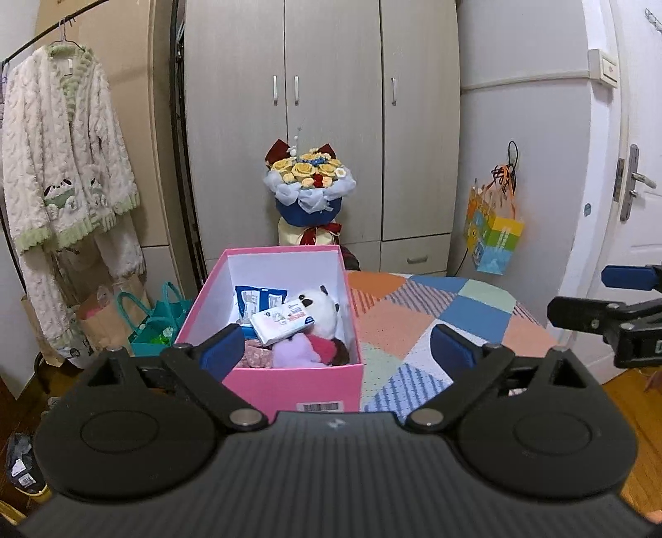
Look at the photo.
Guess how far the surface at (332,78) is from the lens.

37.7 in.

what is distance of the surface at (147,140) to the camera

38.5 in.

Please report the distance between the lens and the surface at (408,27).

36.1 in.

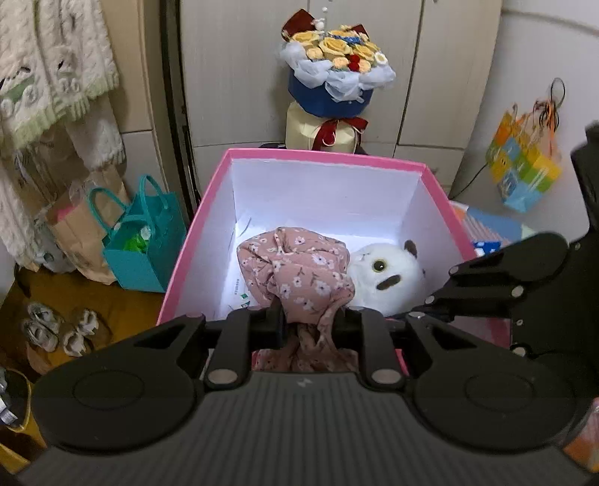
Guess how far the surface at (74,132) is from the lens.

26.0 in.

what is distance of the surface at (343,332) to the camera

3.8 in.

Please report the distance between the lens and the surface at (502,137).

27.1 in.

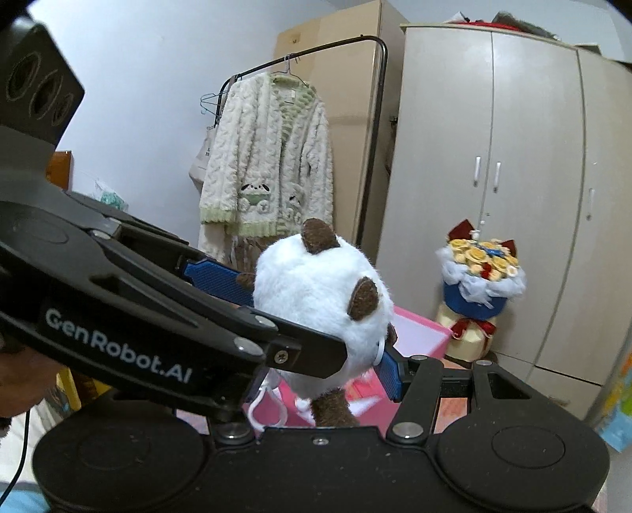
Guess how far the surface at (397,62) is from the lens.

44.3 in.

what is distance of the surface at (191,77) to the camera

46.4 in.

Please report the distance between the lens and the surface at (352,336).

4.9 in.

